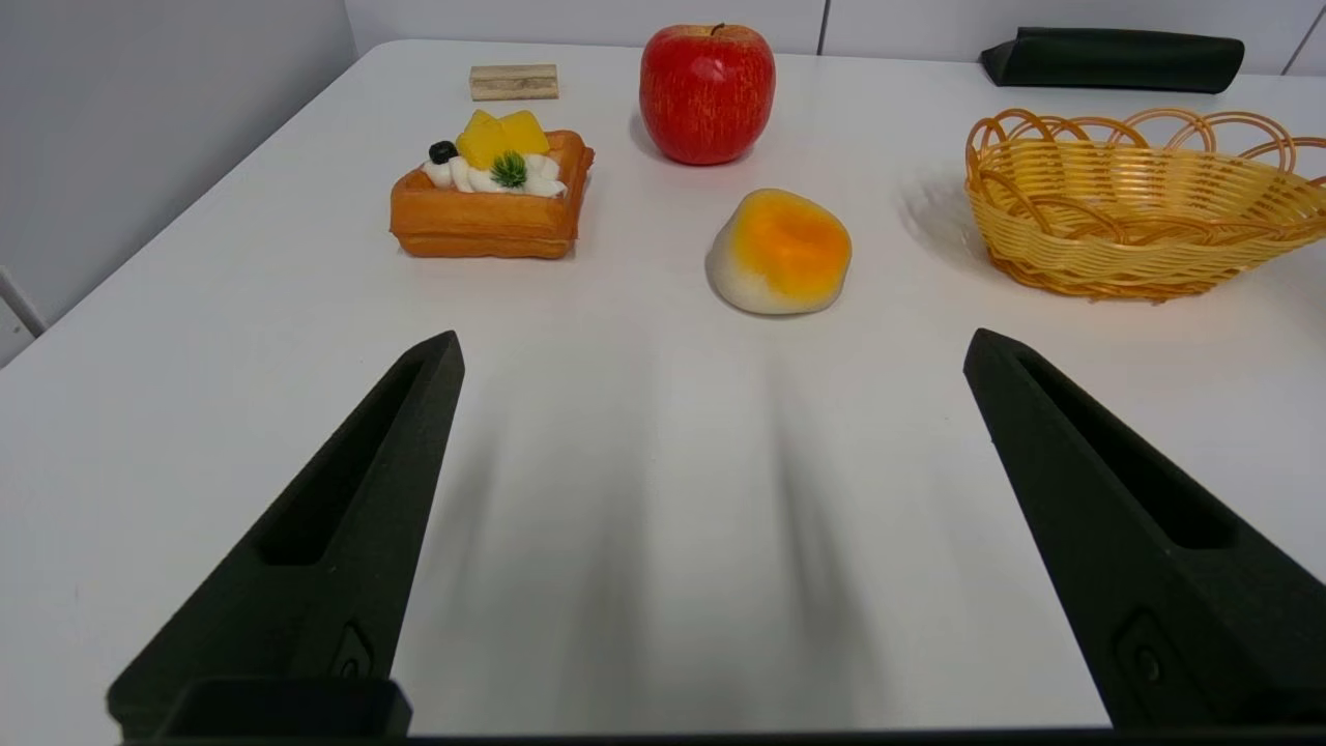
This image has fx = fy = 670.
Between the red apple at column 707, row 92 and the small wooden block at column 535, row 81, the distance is 17.1 centimeters.
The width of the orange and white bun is 5.7 centimeters.
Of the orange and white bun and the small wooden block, the orange and white bun is taller.
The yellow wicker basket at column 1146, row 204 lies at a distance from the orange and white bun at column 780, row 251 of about 22.4 centimeters.
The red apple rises 7.0 centimeters from the work surface.
